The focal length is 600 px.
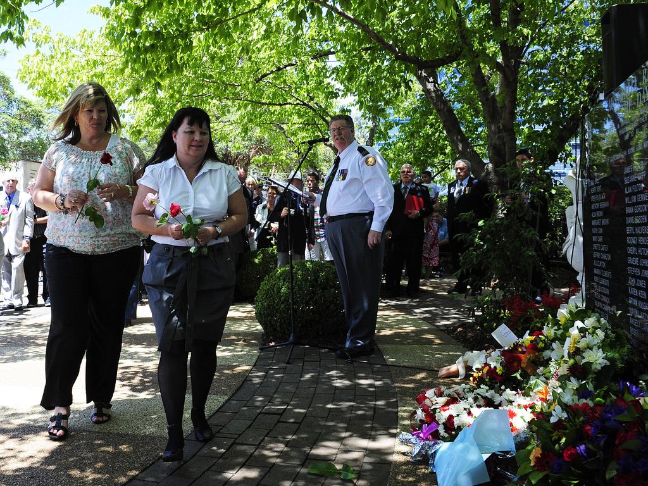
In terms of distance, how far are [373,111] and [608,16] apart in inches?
338

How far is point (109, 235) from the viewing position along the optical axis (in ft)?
13.0

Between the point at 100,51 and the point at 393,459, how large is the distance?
13.4 metres

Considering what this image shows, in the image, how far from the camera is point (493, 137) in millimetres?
10117

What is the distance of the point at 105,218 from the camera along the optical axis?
3984 millimetres

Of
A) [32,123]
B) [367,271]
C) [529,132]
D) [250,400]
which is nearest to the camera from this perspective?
[250,400]

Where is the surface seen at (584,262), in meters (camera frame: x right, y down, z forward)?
(1.90, 0.15, 4.34)

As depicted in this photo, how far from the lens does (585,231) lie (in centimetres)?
430

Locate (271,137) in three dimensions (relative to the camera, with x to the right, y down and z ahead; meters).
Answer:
(-1.85, -3.70, 20.91)

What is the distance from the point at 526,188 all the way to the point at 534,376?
8.78 feet

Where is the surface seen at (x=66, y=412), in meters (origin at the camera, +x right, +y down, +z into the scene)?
(-1.66, 1.09, 3.83)

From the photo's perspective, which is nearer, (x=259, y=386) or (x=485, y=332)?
(x=259, y=386)

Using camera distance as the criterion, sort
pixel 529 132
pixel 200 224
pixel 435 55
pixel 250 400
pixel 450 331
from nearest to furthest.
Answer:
pixel 200 224
pixel 250 400
pixel 450 331
pixel 435 55
pixel 529 132

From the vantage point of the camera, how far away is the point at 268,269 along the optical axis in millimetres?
9992

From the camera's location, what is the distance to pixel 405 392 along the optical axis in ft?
15.0

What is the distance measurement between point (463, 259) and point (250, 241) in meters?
6.13

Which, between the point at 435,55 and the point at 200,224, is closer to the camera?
the point at 200,224

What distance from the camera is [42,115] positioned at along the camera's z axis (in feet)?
184

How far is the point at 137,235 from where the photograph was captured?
410 centimetres

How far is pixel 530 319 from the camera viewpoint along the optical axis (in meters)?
4.75

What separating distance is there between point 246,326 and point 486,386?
13.8 feet

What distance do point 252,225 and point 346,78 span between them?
127 inches

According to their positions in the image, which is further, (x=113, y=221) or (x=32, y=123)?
(x=32, y=123)
